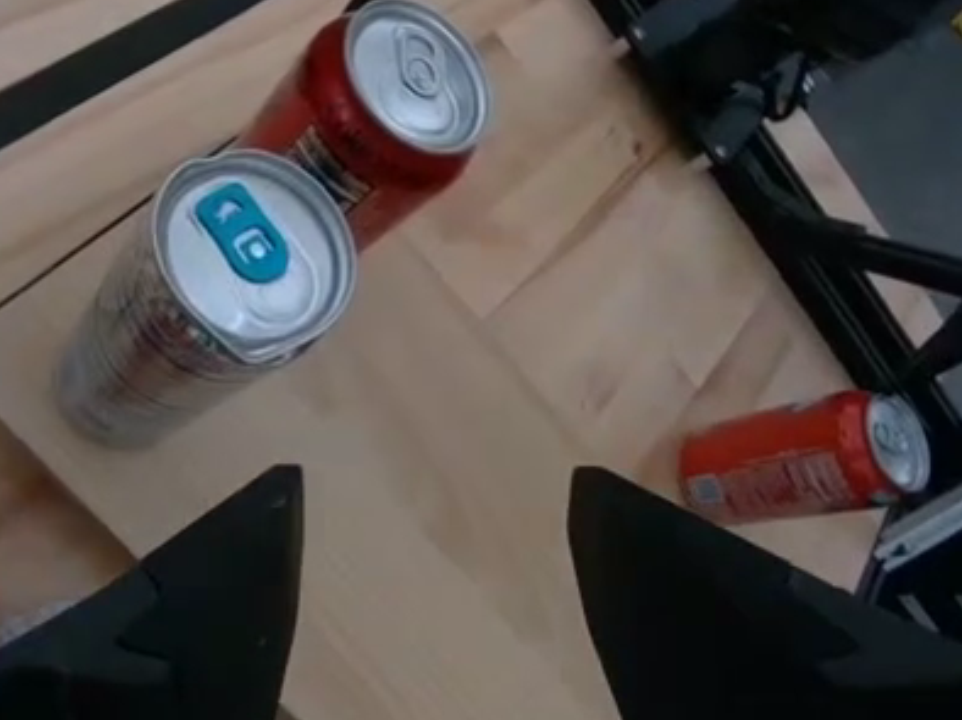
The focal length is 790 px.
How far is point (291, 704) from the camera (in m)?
0.301
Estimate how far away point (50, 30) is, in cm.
37.5
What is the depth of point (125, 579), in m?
0.072
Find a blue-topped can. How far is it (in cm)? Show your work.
Location: (225, 291)
Edge pixels: (132, 224), (254, 377)
Span in the image = sqrt((254 - 132)^2 + (377 - 224)^2) = 196 px
Real span: about 4.6 cm
Distance from the camera = focal length * real span / span in the image = 790 * 4.6 / 196 = 18.5 cm
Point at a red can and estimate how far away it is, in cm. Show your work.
Location: (372, 115)
Edge pixels: (304, 52), (455, 177)
Span in the image = sqrt((455 - 304)^2 + (177 - 52)^2) = 196 px
Real span: about 6.1 cm
Distance from the camera = focal length * real span / span in the image = 790 * 6.1 / 196 = 24.6 cm
